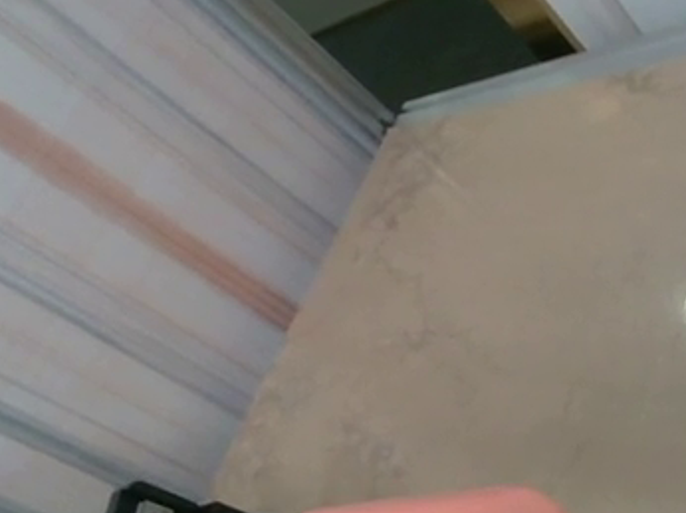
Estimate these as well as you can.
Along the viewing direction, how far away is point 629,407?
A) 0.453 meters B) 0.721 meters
A
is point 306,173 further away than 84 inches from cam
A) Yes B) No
B
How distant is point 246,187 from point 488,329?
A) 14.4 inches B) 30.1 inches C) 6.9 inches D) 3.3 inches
A
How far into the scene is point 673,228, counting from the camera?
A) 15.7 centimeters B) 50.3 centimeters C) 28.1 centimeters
B
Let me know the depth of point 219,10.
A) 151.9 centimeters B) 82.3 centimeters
B
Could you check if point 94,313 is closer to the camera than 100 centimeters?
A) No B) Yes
B
